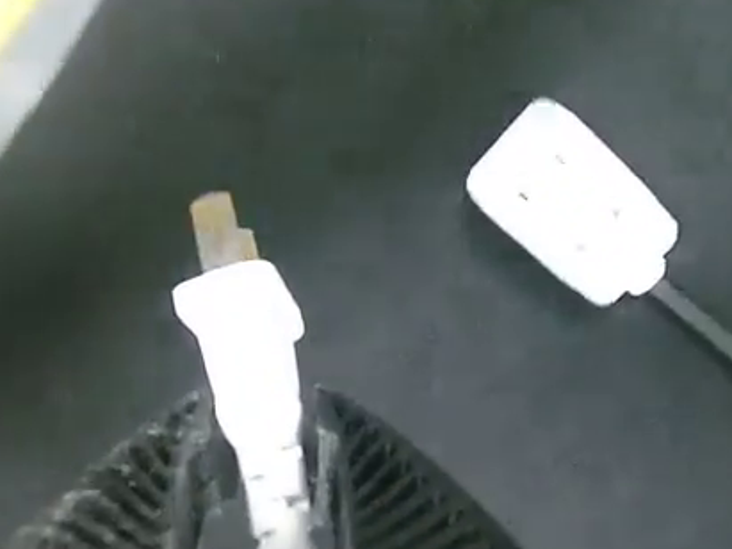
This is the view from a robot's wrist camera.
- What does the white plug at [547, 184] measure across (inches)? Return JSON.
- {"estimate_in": 1.3}
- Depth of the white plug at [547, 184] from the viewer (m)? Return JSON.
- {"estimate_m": 0.199}
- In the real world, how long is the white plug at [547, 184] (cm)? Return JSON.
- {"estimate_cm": 5.8}
